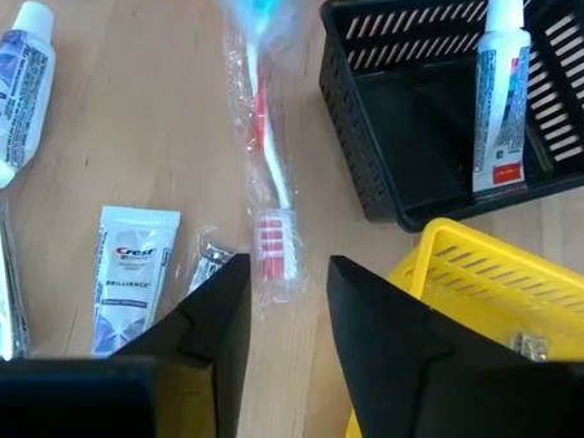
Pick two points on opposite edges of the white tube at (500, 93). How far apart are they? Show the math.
Real size ≈ 2.8 cm
Endpoints: (475, 92), (526, 95)
Size in the image = √((526 − 475)² + (95 − 92)²) = 51 px
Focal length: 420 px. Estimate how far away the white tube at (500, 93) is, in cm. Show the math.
Distance = focal length × real size ÷ size in the image = 420 × 2.8 ÷ 51 = 23.1 cm
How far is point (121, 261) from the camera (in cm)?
18.8
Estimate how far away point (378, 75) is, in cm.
25.0
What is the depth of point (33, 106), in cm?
19.4
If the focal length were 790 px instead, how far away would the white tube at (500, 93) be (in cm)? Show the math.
Distance = focal length × real size ÷ size in the image = 790 × 2.8 ÷ 51 = 43.4 cm
